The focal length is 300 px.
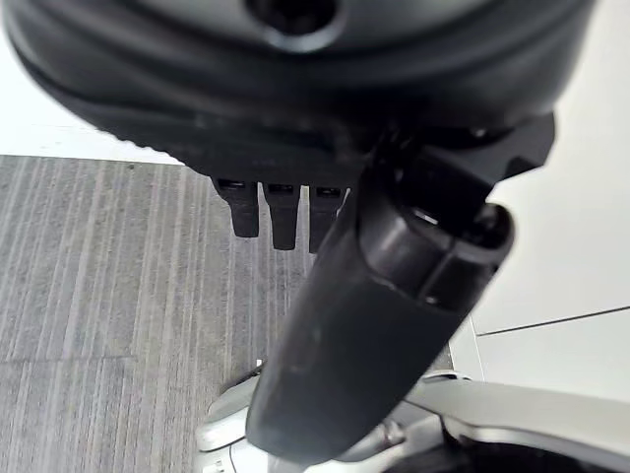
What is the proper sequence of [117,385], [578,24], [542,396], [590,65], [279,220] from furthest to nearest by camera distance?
[117,385] → [590,65] → [279,220] → [542,396] → [578,24]

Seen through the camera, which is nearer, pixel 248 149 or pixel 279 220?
pixel 248 149

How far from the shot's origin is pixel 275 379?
7.5cm

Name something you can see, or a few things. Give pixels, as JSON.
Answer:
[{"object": "floor", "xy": [108, 265]}]

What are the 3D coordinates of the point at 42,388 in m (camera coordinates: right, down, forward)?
(-0.494, 0.241, 0.510)

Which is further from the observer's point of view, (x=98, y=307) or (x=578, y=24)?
(x=98, y=307)

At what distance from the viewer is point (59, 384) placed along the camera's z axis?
517mm

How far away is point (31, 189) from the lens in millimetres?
608

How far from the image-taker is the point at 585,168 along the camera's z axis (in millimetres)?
382

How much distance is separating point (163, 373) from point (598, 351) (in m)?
0.678

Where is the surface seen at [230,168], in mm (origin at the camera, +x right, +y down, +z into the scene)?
(-25, -20, 75)

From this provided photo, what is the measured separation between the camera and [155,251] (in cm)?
61.5

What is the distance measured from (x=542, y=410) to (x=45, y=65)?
4.72 inches

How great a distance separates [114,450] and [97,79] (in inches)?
26.65

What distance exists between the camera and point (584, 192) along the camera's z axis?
0.385 meters

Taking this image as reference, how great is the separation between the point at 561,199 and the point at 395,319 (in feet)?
1.597

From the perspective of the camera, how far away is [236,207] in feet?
0.408

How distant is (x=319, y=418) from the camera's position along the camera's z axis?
7.4 centimetres
